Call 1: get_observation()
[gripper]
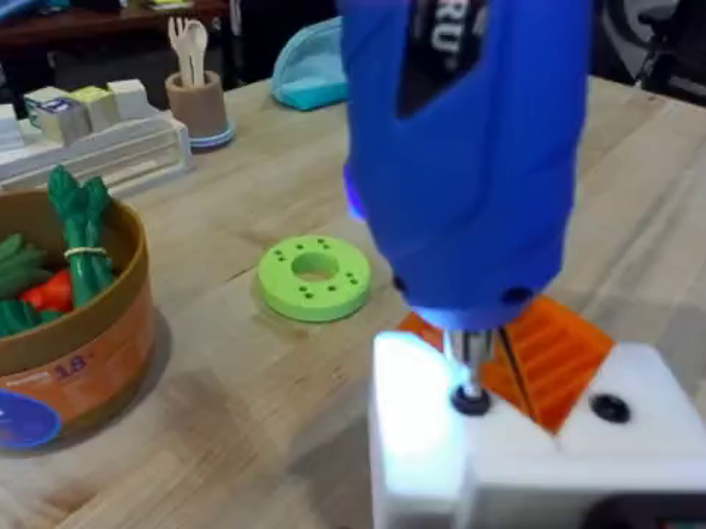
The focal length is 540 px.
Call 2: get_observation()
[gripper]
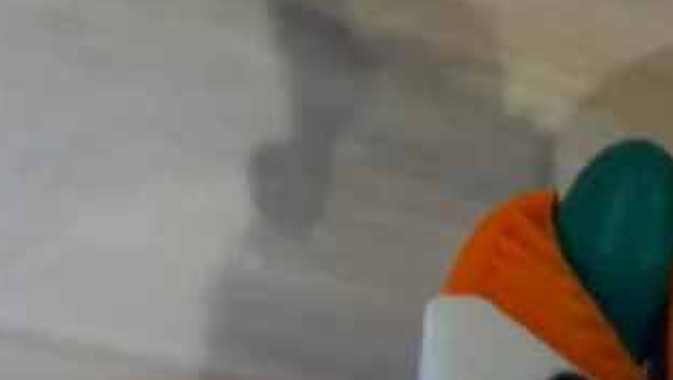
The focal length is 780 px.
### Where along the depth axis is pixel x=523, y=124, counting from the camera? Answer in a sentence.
I'd say 29.9cm.

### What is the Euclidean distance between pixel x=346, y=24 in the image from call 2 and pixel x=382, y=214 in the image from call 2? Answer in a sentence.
My estimate is 7.2cm.

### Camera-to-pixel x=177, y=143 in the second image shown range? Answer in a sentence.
The depth is 28.0cm.

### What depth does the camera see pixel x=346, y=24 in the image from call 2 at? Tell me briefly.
27.9cm from the camera.

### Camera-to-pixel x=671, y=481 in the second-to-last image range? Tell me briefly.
Somewhere near 6.7cm.

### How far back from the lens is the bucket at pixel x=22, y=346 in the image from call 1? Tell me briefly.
Approximately 24.6cm.

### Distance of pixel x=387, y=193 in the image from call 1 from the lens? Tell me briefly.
Looks like 13.0cm.

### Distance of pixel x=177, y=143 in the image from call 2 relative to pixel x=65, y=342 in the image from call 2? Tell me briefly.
~8.3cm

